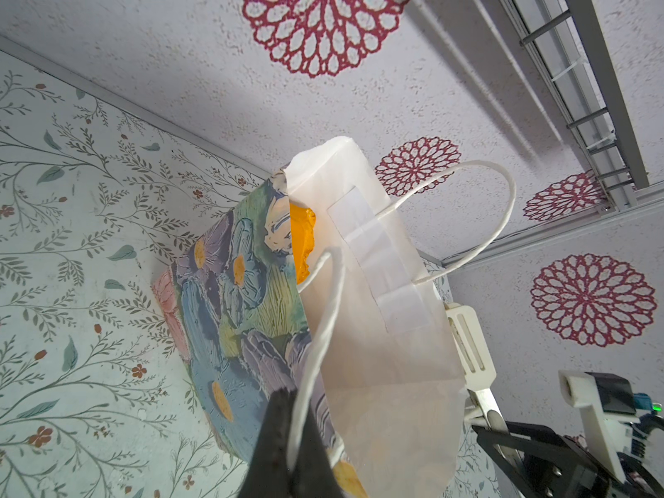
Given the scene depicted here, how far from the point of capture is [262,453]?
6.6 cm

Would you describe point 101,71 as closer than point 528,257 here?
Yes

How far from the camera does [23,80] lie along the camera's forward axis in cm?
28.8

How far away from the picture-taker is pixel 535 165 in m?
0.66

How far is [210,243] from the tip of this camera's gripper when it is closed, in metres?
0.16

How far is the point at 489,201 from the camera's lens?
763 millimetres

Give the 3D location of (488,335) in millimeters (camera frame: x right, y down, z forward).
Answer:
(454, 242, 914)

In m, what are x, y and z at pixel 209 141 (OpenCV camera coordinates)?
(-0.227, -0.186, 0.482)

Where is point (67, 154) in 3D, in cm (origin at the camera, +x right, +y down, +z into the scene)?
(-32.9, -11.1, 29.9)

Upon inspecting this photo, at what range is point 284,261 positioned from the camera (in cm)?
15.2

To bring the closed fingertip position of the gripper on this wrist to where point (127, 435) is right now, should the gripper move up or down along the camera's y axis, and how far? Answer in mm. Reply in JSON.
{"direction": "down", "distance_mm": 134}

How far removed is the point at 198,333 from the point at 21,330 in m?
0.17

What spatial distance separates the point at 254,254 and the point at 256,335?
50 mm

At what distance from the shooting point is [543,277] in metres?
0.86

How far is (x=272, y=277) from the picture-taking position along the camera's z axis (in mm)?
158

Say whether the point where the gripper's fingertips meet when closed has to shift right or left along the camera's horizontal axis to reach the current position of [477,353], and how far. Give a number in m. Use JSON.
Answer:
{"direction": "right", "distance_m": 0.174}

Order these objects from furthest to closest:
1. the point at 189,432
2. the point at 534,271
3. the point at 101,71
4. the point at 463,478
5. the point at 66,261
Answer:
the point at 534,271 > the point at 463,478 > the point at 101,71 > the point at 189,432 > the point at 66,261

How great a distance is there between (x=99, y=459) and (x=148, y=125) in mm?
406

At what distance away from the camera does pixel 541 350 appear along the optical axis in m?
0.83

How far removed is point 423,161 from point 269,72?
1.152 ft

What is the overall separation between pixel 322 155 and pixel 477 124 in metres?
0.44

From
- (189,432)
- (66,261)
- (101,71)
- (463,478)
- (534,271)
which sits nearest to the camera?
(66,261)

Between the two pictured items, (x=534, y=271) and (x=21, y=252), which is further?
(x=534, y=271)

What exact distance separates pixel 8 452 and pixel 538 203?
3.425ft

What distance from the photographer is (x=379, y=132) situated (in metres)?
0.52

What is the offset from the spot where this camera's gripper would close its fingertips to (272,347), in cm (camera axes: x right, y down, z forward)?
(-2.1, 0.5, 7.0)

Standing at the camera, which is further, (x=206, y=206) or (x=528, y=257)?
(x=528, y=257)
